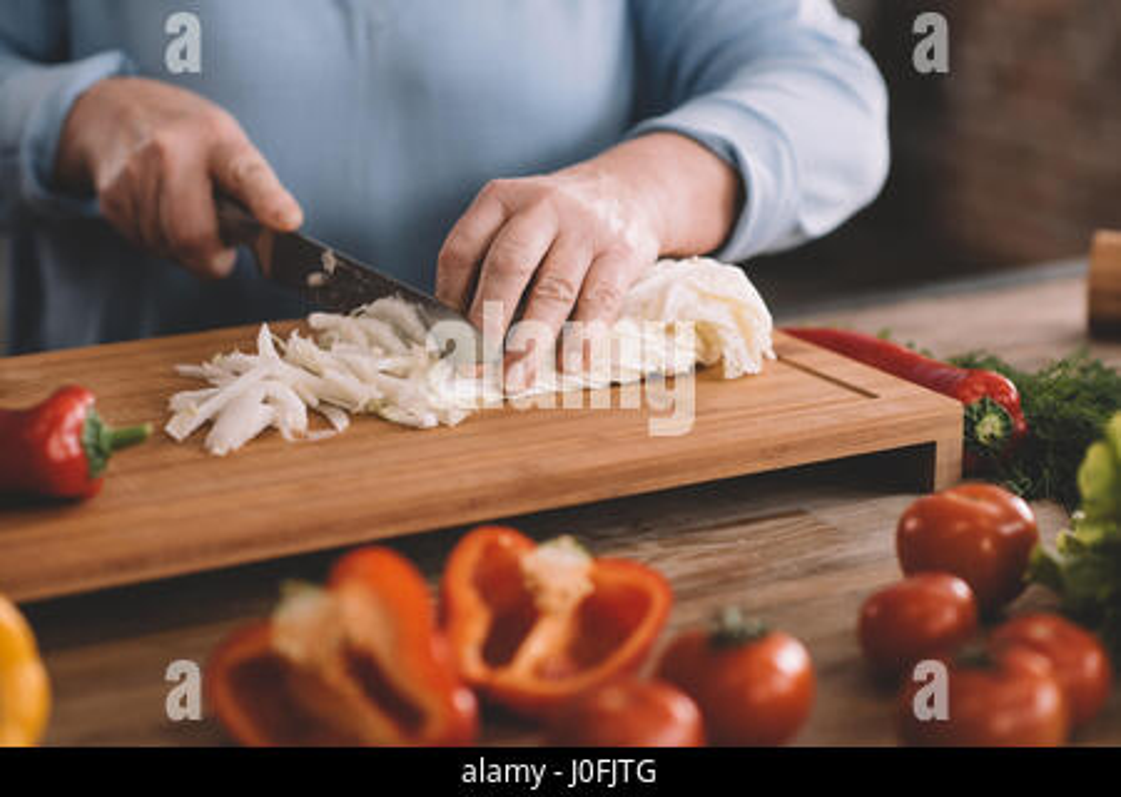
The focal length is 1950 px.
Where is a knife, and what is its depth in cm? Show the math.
Pixel: (340, 277)
Edge pixels: (217, 215), (482, 344)
Span in pixels = sqrt((482 - 217)^2 + (344 - 215)^2) = 295 px
True span ≈ 16.5 cm
Depth = focal length * true span / span in pixels = 1950 * 16.5 / 295 = 109.1 cm
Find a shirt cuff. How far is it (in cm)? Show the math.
Pixel: (748, 160)
Edge pixels: (698, 98), (788, 245)
Span in pixels = sqrt((788 - 698)^2 + (245 - 98)^2) = 172 px
True span ≈ 10.7 cm
Depth = focal length * true span / span in pixels = 1950 * 10.7 / 172 = 121.3 cm
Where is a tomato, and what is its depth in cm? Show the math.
Pixel: (992, 706)
Edge pixels: (900, 718), (1062, 696)
Span in pixels = sqrt((1062 - 900)^2 + (718 - 696)^2) = 163 px
True span ≈ 6.4 cm
Depth = focal length * true span / span in pixels = 1950 * 6.4 / 163 = 76.6 cm
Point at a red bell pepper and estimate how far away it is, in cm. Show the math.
Pixel: (345, 666)
Edge pixels: (208, 683), (447, 653)
Span in pixels = sqrt((447 - 208)^2 + (683 - 653)^2) = 241 px
True span ≈ 9.3 cm
Depth = focal length * true span / span in pixels = 1950 * 9.3 / 241 = 75.2 cm
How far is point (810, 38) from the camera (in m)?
1.310
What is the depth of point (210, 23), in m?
1.203
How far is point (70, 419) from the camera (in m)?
0.881
